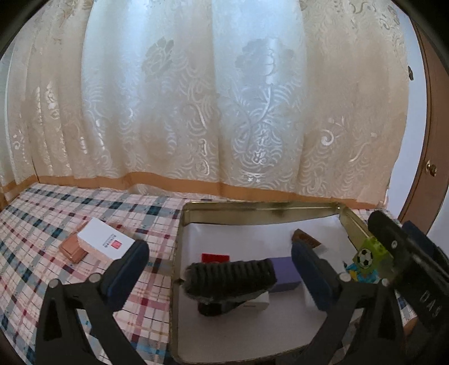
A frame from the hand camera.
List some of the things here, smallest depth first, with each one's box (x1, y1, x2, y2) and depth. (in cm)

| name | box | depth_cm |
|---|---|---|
| black brush | [183, 259, 276, 316] | 10.8 |
| white box | [234, 291, 269, 311] | 13.6 |
| purple box | [269, 257, 302, 293] | 16.1 |
| white box | [77, 218, 134, 261] | 17.0 |
| red block | [201, 253, 230, 263] | 17.6 |
| brown box | [169, 202, 371, 365] | 25.1 |

